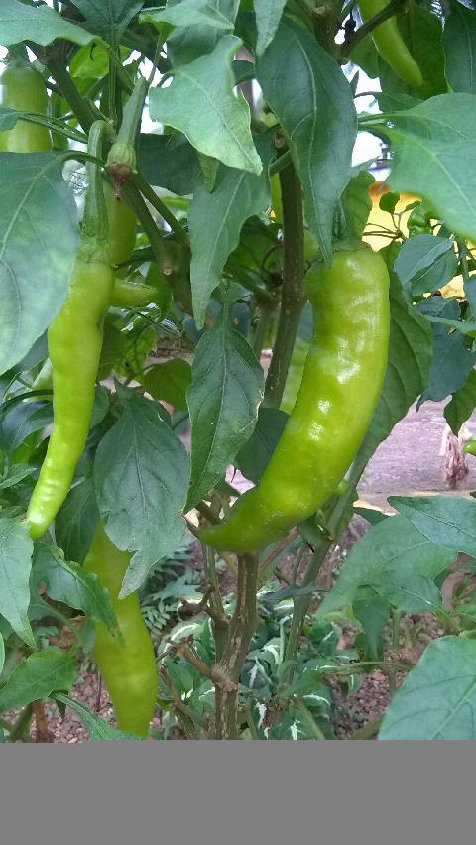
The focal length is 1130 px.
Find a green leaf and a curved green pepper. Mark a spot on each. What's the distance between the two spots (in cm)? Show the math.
Green leaf: pixel (311, 119), depth ~ 37.5 cm
Curved green pepper: pixel (322, 402), depth ~ 45.6 cm
Gap across the image ~ 9.3 cm
Depth gap = 45.6 - 37.5 = 8.1 cm
Distance = sqrt(gap across the image**2 + depth gap**2) = sqrt(9.3**2 + 8.1**2) = 12.3 cm
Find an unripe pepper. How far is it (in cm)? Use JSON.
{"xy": [74, 353], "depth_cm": 44.7}
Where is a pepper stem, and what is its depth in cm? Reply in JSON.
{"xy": [95, 185], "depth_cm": 42.5}
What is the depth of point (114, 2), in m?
0.417
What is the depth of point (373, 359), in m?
0.450
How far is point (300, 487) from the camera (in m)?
0.465
